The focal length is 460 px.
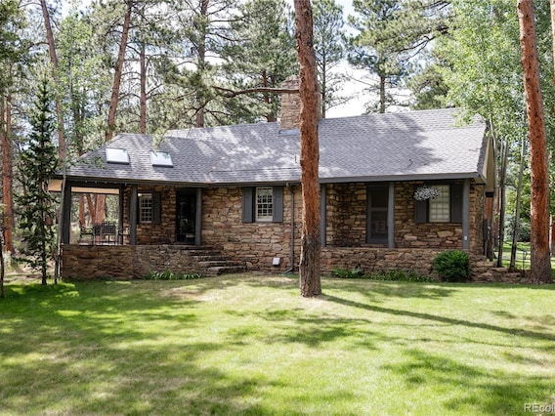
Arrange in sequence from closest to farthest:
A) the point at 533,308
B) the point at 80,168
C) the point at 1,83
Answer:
the point at 533,308
the point at 1,83
the point at 80,168

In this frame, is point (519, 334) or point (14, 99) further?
point (14, 99)

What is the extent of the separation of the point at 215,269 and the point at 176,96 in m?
4.75

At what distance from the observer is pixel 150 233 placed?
15.3 meters

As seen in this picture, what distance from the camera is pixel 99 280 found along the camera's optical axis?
1226cm

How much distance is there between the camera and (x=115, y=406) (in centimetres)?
414

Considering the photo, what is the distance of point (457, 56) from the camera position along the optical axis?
41.9 ft

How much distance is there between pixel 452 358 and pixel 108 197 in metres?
37.2

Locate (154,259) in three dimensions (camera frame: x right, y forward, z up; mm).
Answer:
(-3475, 12994, -1453)

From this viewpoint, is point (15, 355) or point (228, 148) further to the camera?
point (228, 148)

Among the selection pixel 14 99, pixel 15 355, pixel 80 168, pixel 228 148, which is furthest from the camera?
pixel 14 99

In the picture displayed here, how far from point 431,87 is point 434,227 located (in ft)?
33.0

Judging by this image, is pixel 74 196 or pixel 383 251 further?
pixel 74 196

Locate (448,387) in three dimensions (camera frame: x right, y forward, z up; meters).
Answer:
(1.59, 4.27, -1.66)

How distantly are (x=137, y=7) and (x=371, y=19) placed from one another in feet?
34.5

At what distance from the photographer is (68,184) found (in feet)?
42.8

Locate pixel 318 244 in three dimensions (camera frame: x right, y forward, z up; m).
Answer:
(0.78, 8.83, -0.70)

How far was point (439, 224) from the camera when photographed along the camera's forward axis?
41.6 ft

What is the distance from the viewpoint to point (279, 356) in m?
5.35

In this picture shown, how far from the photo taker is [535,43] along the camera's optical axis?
30.4ft

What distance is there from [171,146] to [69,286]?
6.45 metres

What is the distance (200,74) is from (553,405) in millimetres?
8116

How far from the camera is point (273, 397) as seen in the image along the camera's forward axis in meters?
4.21
